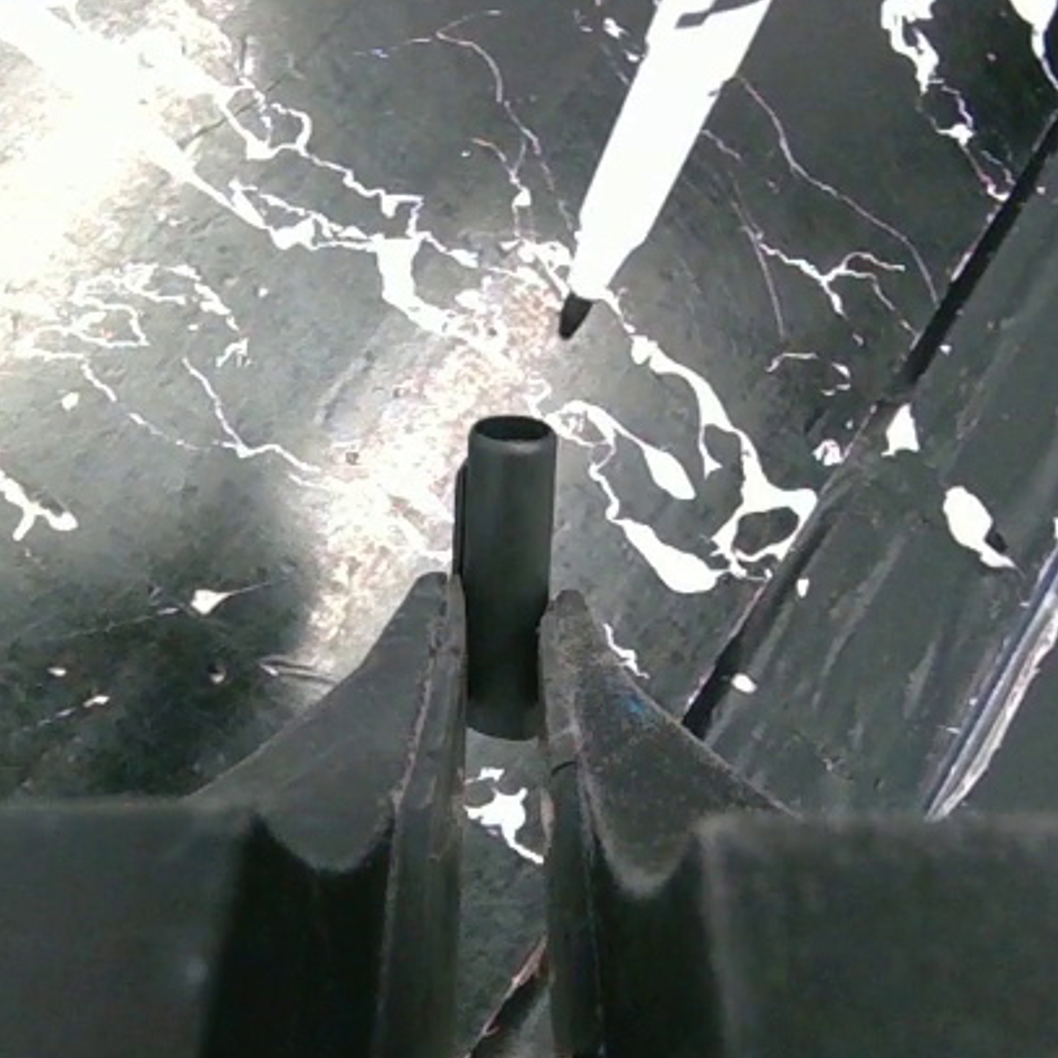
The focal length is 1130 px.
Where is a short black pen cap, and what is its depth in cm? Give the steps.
Position in the image: (508, 529)
Edges: (492, 736), (510, 414)
Apparent size = √((510 - 492)² + (736 - 414)²) = 323 px
Actual size ≈ 4.1 cm
Distance = focal length × actual size / apparent size = 1130 × 4.1 / 323 = 14.3 cm
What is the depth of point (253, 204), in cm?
21.1
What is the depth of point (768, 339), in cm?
25.4
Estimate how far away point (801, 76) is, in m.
0.26
